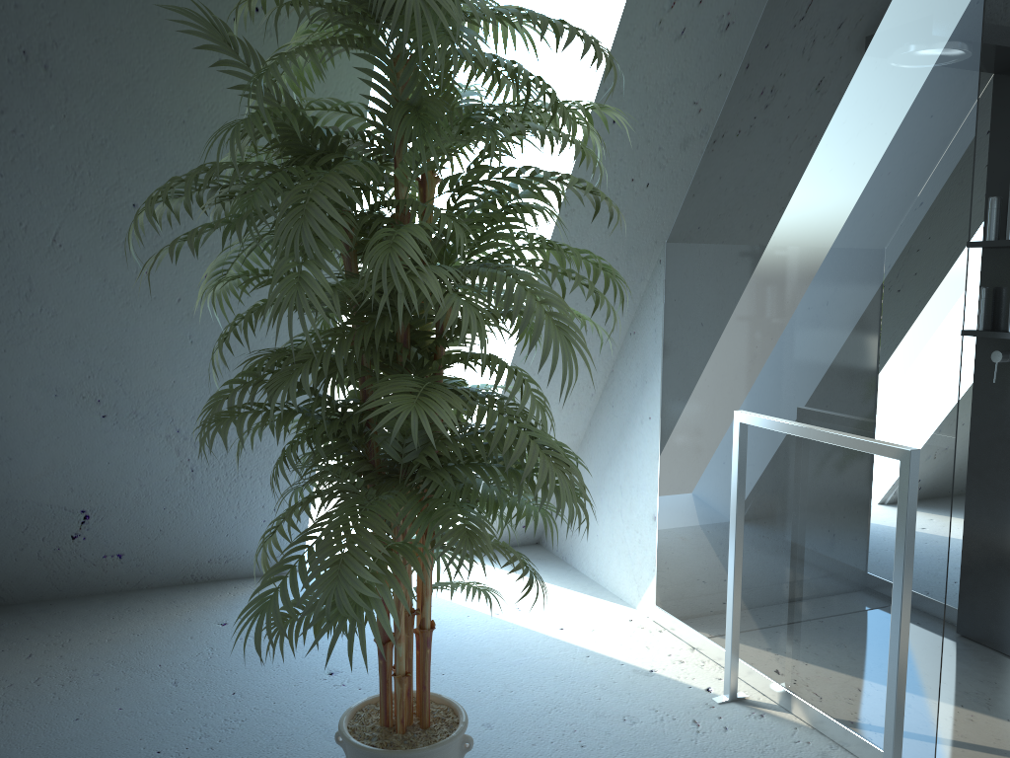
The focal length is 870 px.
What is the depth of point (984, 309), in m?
2.907
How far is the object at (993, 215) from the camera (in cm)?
286.8
